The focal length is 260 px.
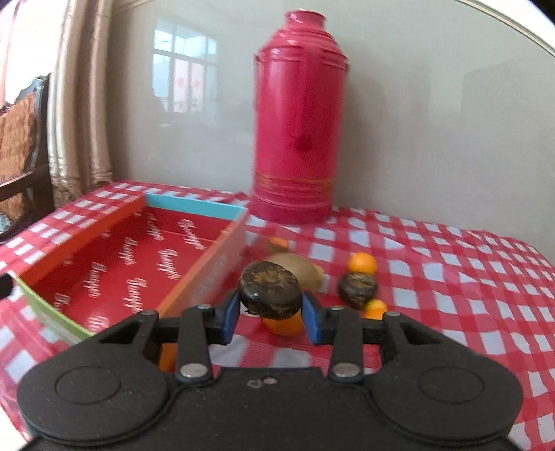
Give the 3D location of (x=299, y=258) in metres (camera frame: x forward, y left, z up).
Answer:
(0.247, -0.027, -0.023)

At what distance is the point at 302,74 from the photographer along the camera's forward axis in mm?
283

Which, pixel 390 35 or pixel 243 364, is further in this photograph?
pixel 390 35

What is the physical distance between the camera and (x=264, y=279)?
12.4 cm

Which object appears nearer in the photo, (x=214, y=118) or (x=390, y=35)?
(x=390, y=35)

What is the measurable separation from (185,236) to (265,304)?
276 mm

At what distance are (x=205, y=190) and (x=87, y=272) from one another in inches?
13.43

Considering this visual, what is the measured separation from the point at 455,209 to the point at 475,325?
344 mm

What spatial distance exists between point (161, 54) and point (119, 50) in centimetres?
17.6

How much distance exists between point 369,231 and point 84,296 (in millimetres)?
411

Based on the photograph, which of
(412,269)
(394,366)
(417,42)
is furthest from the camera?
(417,42)

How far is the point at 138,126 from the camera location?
587mm

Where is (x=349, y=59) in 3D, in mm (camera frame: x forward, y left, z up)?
(409, -154, 348)

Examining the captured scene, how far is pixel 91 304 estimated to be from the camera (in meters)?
0.219

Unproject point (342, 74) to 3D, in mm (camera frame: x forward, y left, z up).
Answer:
(336, -111, 249)

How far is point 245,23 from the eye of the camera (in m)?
0.419

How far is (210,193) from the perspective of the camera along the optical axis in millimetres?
537

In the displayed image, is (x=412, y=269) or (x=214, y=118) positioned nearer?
(x=412, y=269)

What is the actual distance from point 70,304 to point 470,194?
716 millimetres

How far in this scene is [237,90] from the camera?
19.40 inches

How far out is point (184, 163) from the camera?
23.53 inches

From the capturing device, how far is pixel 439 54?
0.343 metres

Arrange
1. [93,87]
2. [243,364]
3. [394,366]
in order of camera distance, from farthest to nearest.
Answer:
[93,87] → [243,364] → [394,366]
